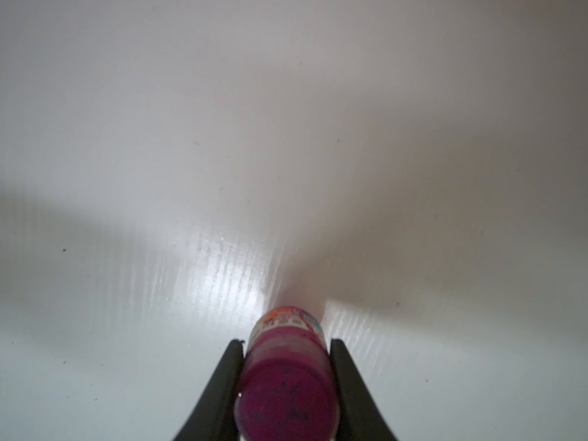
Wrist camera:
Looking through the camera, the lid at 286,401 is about 7.0 centimetres away.
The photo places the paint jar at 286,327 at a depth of 8.7 centimetres.
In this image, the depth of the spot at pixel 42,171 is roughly 10.4 centimetres.
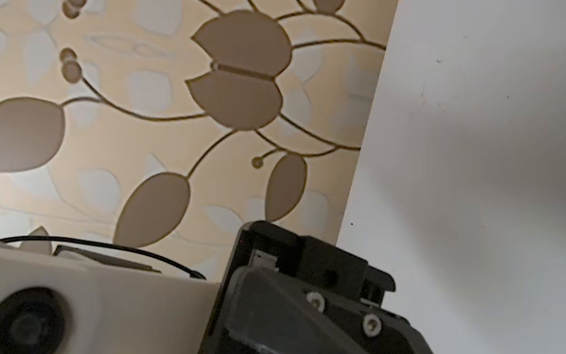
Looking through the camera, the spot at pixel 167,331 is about 16.2 centimetres away.
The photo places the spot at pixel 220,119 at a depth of 67.5 centimetres.
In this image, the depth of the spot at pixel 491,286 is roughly 31.4 centimetres.
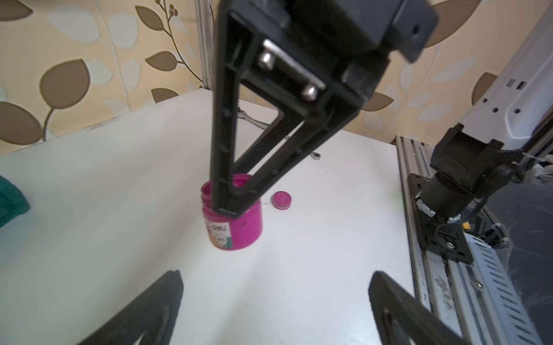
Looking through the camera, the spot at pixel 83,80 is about 44.2 centimetres away.
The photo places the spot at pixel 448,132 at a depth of 31.5 centimetres.
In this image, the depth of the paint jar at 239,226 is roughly 10.2 centimetres.
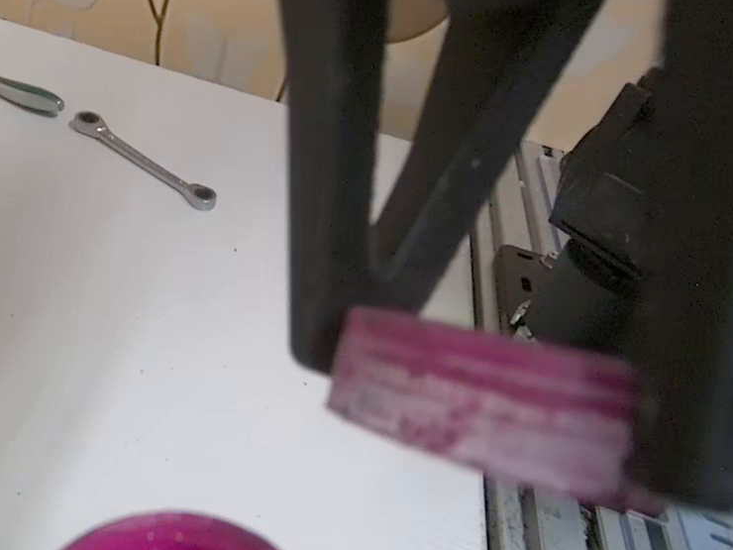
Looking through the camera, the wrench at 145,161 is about 45.8 centimetres away.
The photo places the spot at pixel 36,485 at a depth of 25.1 centimetres.
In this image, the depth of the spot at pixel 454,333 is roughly 7.1 centimetres.
